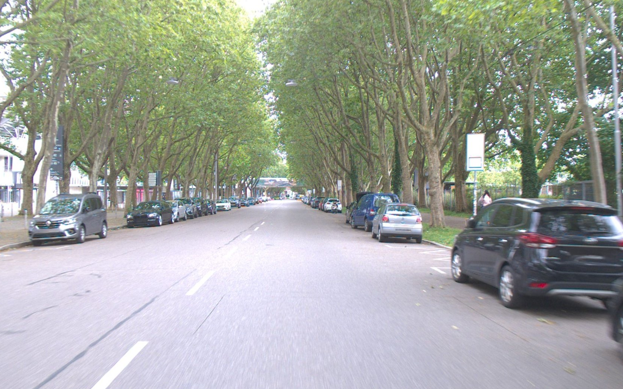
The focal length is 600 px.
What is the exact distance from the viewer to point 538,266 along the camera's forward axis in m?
8.56

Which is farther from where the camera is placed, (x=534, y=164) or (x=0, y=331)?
(x=534, y=164)

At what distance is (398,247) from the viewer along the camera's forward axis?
20.2 metres

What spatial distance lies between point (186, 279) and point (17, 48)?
49.9 ft

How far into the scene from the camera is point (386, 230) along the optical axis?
22486mm

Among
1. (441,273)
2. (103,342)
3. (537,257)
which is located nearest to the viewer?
(103,342)

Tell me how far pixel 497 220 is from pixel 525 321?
8.73 feet

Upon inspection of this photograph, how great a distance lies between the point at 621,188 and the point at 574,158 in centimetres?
1164

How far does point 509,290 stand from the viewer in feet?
30.2

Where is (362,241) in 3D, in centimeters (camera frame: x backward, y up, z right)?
(-2311, -171, 195)

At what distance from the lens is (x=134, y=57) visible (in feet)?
100.0

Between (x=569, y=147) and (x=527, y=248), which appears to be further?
(x=569, y=147)

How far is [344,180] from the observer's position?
78.7 m

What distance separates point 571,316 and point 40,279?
9474 mm

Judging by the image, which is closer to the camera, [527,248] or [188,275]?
[527,248]

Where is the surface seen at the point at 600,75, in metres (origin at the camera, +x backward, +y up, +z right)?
(-38.04, 7.09, 18.13)

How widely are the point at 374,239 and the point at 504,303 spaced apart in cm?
1482

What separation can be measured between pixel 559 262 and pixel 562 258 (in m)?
0.63

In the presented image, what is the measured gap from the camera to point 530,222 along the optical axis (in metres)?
9.00

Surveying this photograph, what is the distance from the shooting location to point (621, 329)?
6308 mm

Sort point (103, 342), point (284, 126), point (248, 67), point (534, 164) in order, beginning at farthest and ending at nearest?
point (284, 126), point (248, 67), point (534, 164), point (103, 342)

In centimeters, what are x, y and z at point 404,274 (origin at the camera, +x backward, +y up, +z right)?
(-1269, -160, 195)

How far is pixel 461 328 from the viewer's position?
7219 mm
